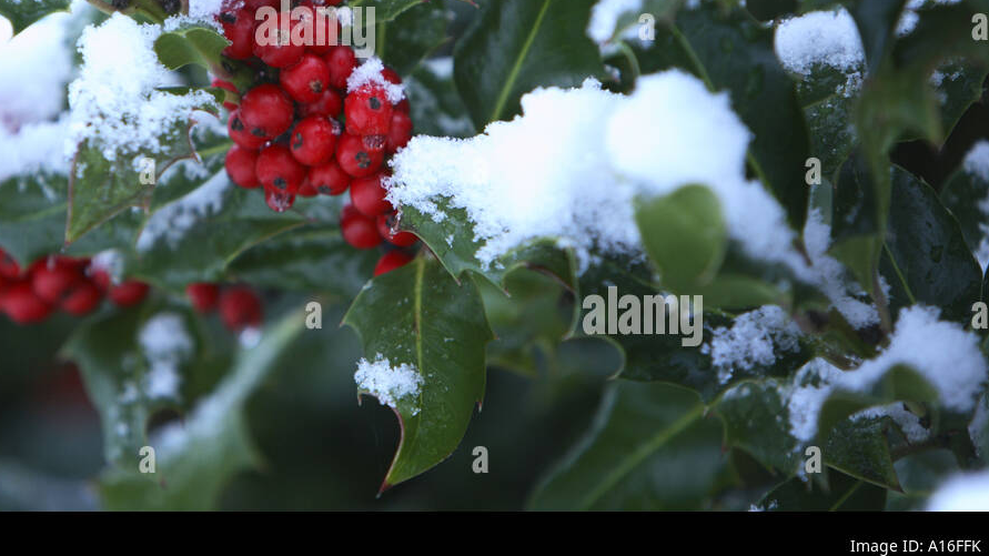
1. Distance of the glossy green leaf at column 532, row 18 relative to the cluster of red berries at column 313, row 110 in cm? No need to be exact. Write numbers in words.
Four centimetres
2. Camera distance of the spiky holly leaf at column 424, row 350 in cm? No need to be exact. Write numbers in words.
Twenty-seven centimetres
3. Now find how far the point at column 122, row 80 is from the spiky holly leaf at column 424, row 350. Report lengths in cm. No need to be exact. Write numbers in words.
Six centimetres
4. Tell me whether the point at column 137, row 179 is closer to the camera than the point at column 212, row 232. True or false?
True
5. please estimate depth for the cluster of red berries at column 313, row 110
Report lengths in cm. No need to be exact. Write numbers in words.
Twenty-seven centimetres
